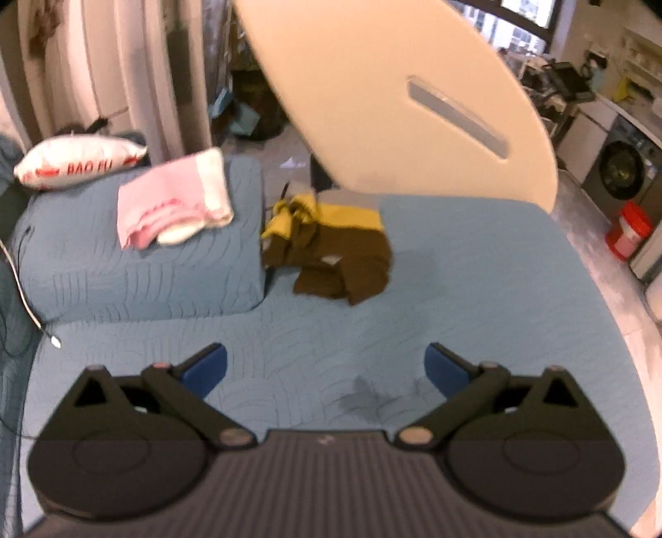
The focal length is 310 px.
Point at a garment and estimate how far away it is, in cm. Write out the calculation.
Pixel: (332, 236)
Endpoints: (265, 229), (391, 256)
Size in pixels = √((391 − 265)² + (256 − 229)²) = 129 px
Real size ≈ 23.9 cm
Distance = focal length × real size / size in pixels = 310 × 23.9 / 129 = 57.4 cm
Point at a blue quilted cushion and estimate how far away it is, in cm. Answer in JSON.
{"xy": [77, 275], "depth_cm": 50.7}
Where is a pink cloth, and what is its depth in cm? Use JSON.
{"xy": [166, 197], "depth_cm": 53.8}
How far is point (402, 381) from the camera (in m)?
0.52
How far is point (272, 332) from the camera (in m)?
0.56
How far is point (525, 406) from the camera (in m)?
0.06
